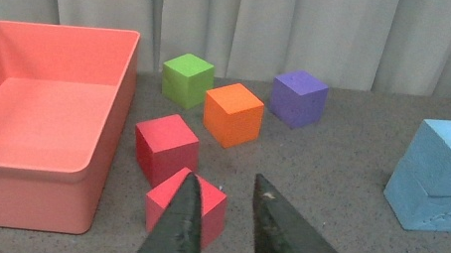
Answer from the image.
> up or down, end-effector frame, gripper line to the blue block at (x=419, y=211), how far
Down by 23.8 cm.
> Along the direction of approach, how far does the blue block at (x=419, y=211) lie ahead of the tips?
Around 24.0 cm.
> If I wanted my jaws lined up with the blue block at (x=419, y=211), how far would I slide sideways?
Right by 24.9 cm.
